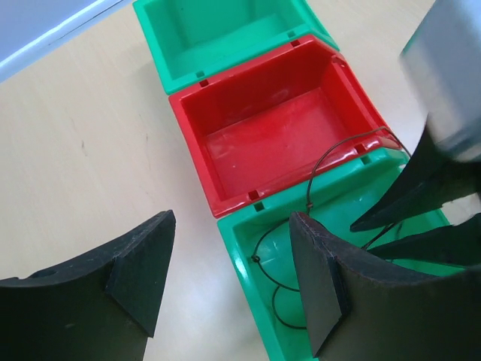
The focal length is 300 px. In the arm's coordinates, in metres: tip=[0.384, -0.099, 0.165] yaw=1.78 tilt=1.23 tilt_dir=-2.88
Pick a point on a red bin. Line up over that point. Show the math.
Red bin: at (258, 122)
Where the gripper would land: (257, 251)
Error right in the image ≈ 0.005 m
Error up in the image ≈ 0.136 m
Image right, in the arm's axes = (cos(yaw), sin(yaw)) = (cos(1.78), sin(1.78)) = (-0.208, 0.978)
Image up, in the arm's axes = (-sin(yaw), cos(yaw)) = (-0.978, -0.208)
Move = error right × image right + error up × image up = 0.005 × (-0.208, 0.978) + 0.136 × (-0.978, -0.208) = (-0.134, -0.023) m
Target = tip + move = (0.384, -0.099) + (-0.134, -0.023) = (0.250, -0.122) m
Length of the move = √((-0.134)² + (-0.023)²) = 0.136 m
Already lined up (within 0.02 m)? 0.136 ≥ 0.02, so no
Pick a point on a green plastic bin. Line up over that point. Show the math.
Green plastic bin: at (198, 37)
Where the gripper would land: (257, 251)
Error right in the image ≈ -0.060 m
Error up in the image ≈ 0.239 m
Image right, in the arm's axes = (cos(yaw), sin(yaw)) = (cos(1.78), sin(1.78)) = (-0.208, 0.978)
Image up, in the arm's axes = (-sin(yaw), cos(yaw)) = (-0.978, -0.208)
Move = error right × image right + error up × image up = -0.060 × (-0.208, 0.978) + 0.239 × (-0.978, -0.208) = (-0.221, -0.108) m
Target = tip + move = (0.384, -0.099) + (-0.221, -0.108) = (0.163, -0.207) m
Length of the move = √((-0.221)² + (-0.108)²) = 0.246 m
Already lined up (within 0.02 m)? 0.246 ≥ 0.02, so no
